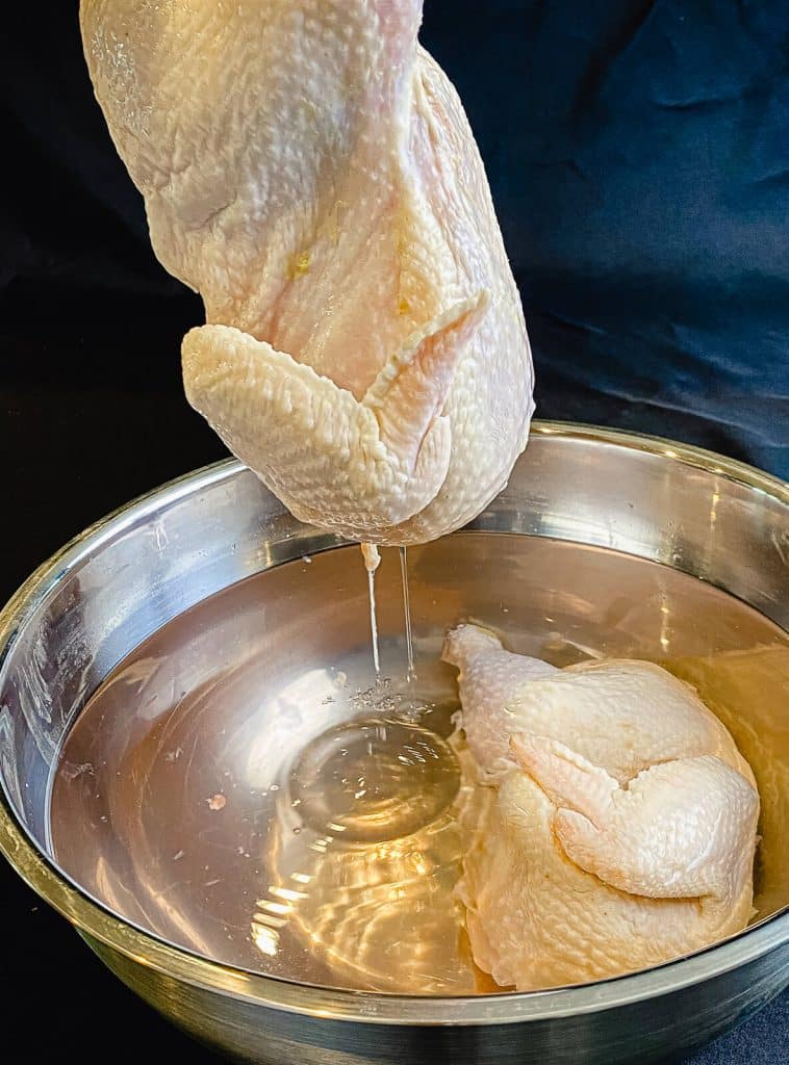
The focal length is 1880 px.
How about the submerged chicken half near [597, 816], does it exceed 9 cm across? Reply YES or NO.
YES

